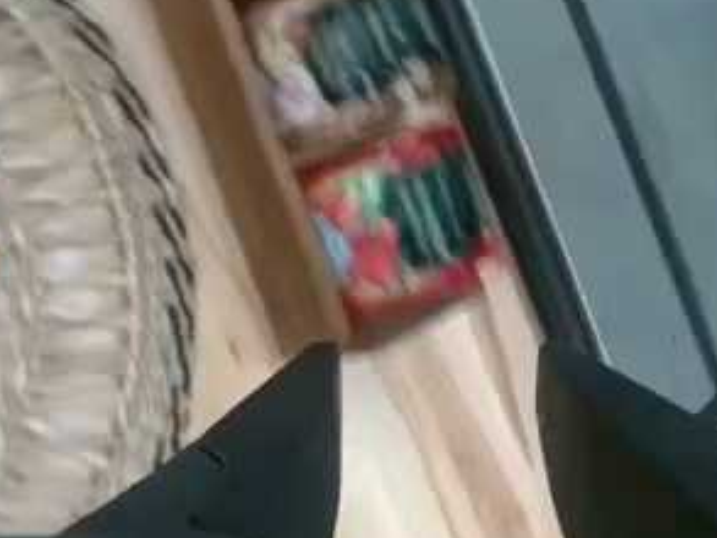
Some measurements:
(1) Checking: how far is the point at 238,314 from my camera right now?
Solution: That's 35.3 centimeters.
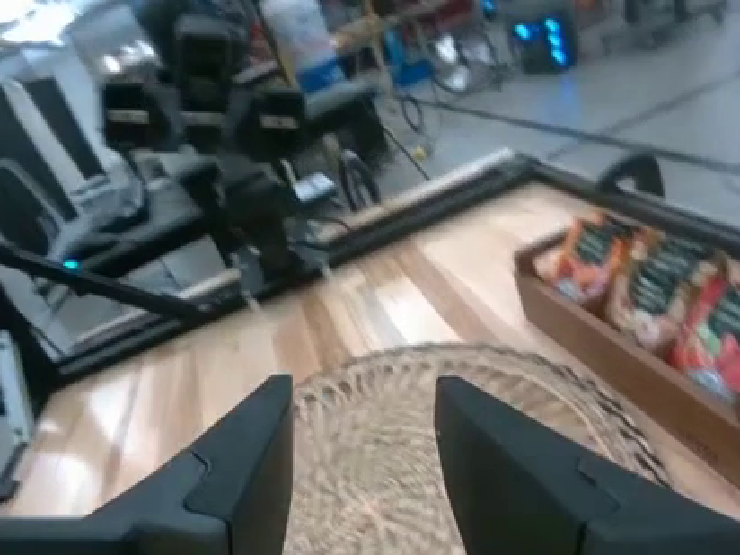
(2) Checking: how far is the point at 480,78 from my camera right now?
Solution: That's 547.2 centimeters.
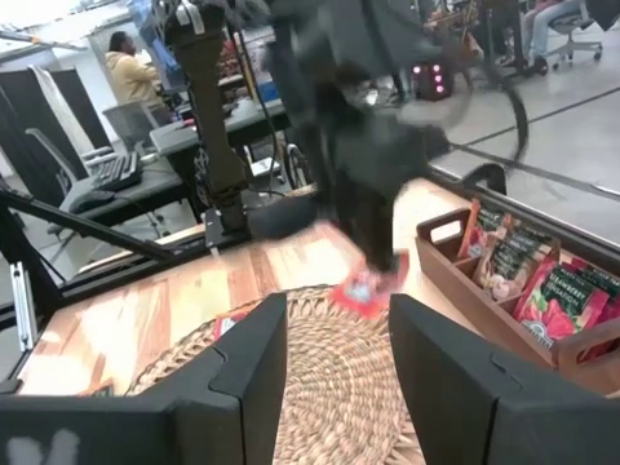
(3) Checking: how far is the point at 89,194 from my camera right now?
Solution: That's 108.5 centimeters.
